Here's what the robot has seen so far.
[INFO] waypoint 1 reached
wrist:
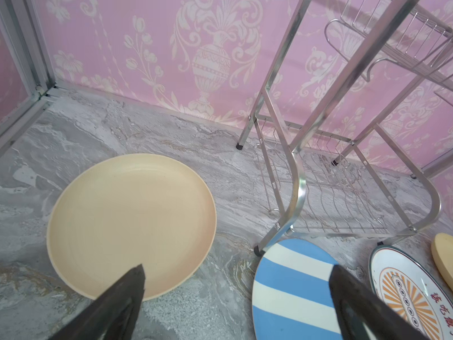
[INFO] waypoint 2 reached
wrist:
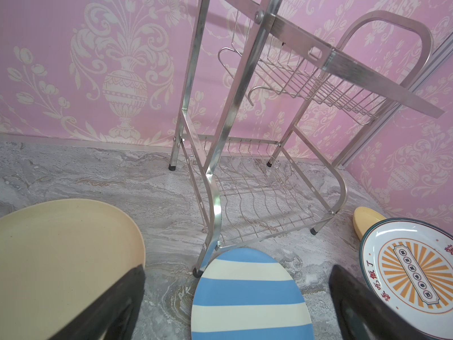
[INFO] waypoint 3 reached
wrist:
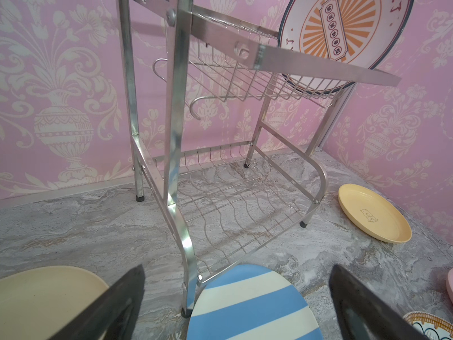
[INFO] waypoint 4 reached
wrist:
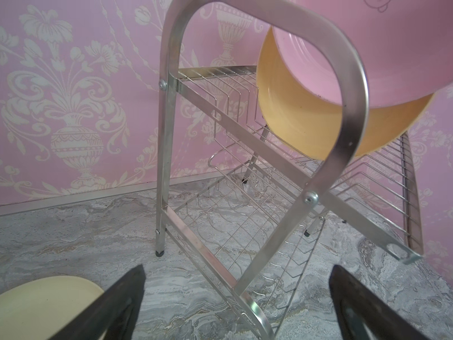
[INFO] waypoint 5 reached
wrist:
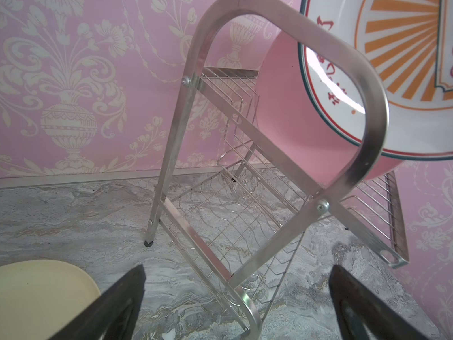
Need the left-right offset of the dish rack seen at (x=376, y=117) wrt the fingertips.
83 mm to the right
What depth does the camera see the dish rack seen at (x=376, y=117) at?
111 mm
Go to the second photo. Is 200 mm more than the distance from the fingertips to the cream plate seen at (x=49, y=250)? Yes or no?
no
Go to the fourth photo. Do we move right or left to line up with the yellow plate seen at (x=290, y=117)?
right
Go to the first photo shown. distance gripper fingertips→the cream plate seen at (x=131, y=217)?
229 mm
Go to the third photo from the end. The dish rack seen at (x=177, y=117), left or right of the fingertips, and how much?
50 mm to the left
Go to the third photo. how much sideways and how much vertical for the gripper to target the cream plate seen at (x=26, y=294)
266 mm to the left / 156 mm down
